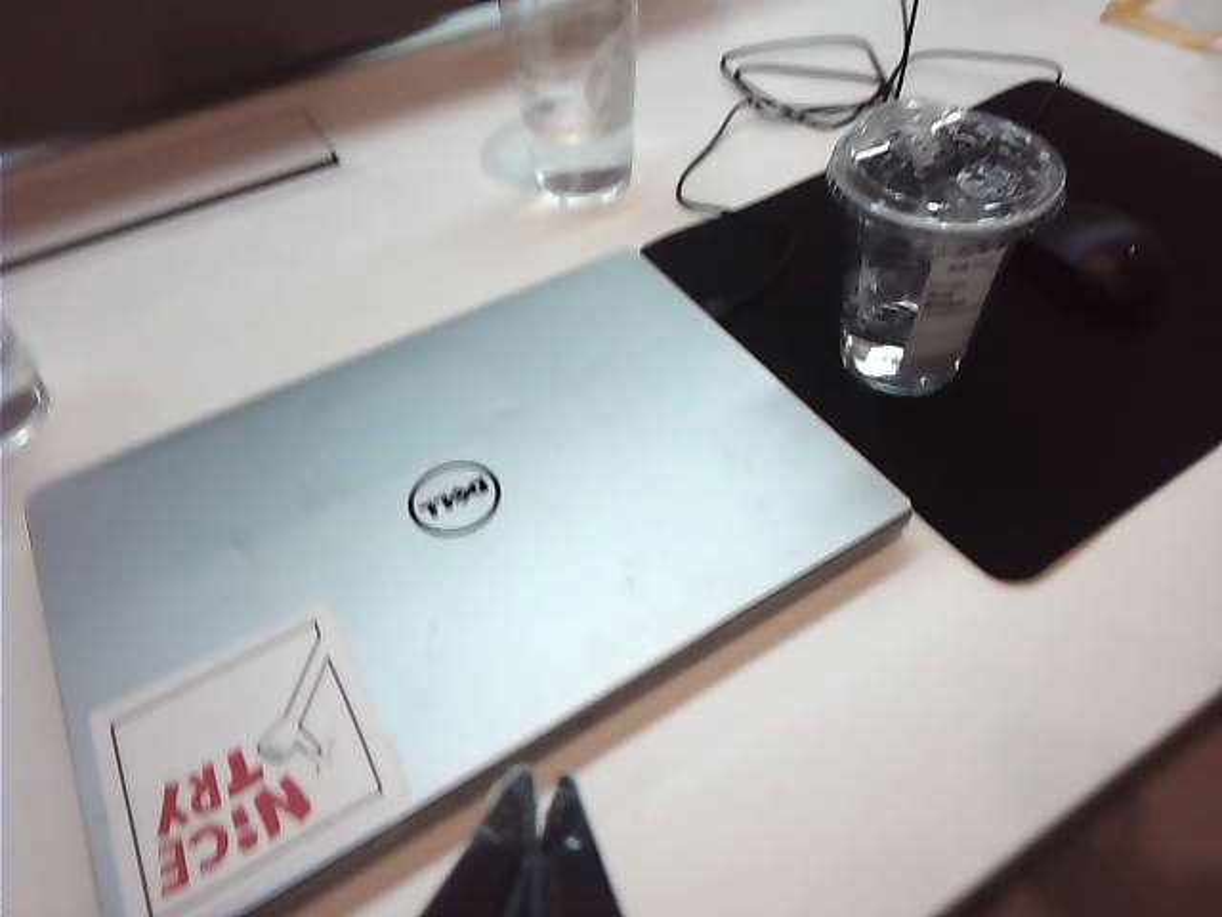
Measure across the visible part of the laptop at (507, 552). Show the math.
True span ≈ 32.3 cm
Opposite edges: (68, 733), (821, 424)
Span in the image = sqrt((821 - 68)^2 + (733 - 424)^2) = 814 px
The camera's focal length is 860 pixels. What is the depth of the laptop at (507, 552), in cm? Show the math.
Depth = focal length * true span / span in the image = 860 * 32.3 / 814 = 34.1 cm
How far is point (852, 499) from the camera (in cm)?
36.7
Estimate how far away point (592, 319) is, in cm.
45.2
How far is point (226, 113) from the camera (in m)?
0.666
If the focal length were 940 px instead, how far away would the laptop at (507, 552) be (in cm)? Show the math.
Depth = focal length * true span / span in the image = 940 * 32.3 / 814 = 37.3 cm
